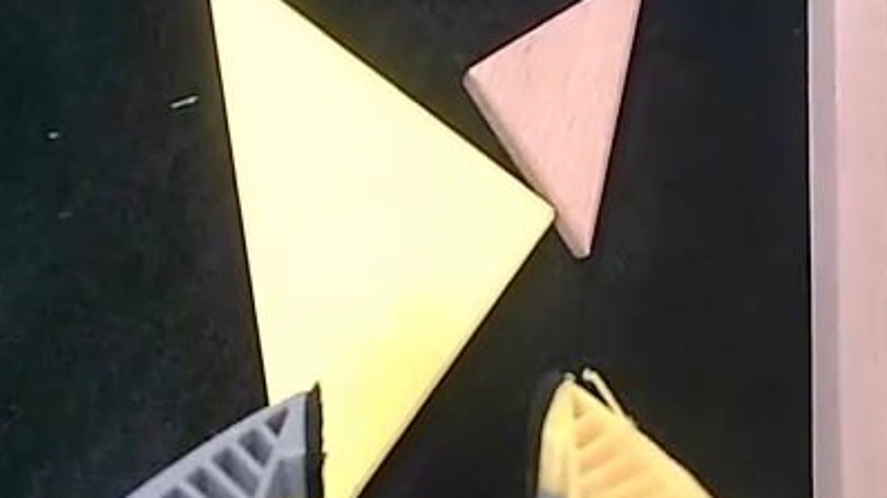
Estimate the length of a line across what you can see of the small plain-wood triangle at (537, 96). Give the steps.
Real span: about 2.6 cm
Edge pixels: (463, 81), (616, 112)
Apparent span = sqrt((616 - 463)^2 + (112 - 81)^2) = 156 px
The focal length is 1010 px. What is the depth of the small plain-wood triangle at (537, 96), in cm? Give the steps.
Distance from the camera = focal length * real span / apparent span = 1010 * 2.6 / 156 = 16.8 cm
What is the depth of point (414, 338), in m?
0.156
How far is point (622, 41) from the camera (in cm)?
16.7
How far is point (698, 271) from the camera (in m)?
0.164
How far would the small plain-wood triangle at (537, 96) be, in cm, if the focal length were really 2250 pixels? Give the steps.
Distance from the camera = focal length * real span / apparent span = 2250 * 2.6 / 156 = 37.5 cm
